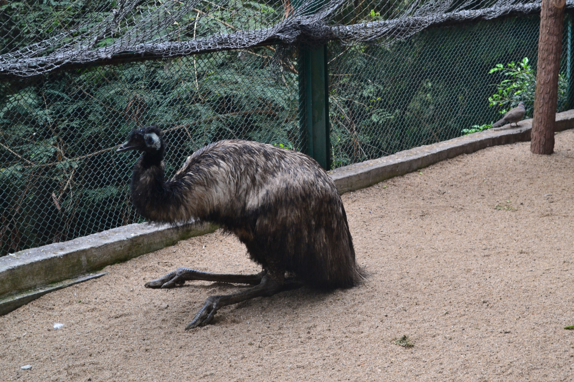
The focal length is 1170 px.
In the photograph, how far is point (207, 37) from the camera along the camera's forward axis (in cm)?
985

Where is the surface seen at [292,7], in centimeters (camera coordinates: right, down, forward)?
(5, -173, 1097)

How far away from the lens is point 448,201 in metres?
11.3

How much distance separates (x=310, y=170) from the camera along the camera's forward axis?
24.2 ft

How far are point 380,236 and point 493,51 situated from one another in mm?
6827

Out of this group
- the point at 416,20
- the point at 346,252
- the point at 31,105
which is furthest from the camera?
the point at 416,20

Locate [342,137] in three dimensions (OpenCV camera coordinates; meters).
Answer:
(0.63, -0.60, 13.05)

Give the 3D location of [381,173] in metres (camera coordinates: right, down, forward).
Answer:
(1.01, -0.19, 12.45)

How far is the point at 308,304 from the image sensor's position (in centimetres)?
747

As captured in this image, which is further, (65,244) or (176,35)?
(176,35)

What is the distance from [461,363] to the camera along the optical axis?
575 cm

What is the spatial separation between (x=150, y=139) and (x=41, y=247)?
6.44 feet

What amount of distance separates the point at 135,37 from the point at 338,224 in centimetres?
248

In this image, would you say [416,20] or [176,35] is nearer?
[176,35]

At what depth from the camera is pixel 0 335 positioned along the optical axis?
704 centimetres

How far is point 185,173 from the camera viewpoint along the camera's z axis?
7.05 metres

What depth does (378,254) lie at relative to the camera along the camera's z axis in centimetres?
898

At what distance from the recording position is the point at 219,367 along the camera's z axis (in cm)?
606

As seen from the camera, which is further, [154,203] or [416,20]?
[416,20]

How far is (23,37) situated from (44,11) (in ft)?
0.99

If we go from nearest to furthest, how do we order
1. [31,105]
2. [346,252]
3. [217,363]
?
1. [217,363]
2. [346,252]
3. [31,105]

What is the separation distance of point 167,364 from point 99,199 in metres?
3.72

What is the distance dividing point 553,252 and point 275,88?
12.6 feet
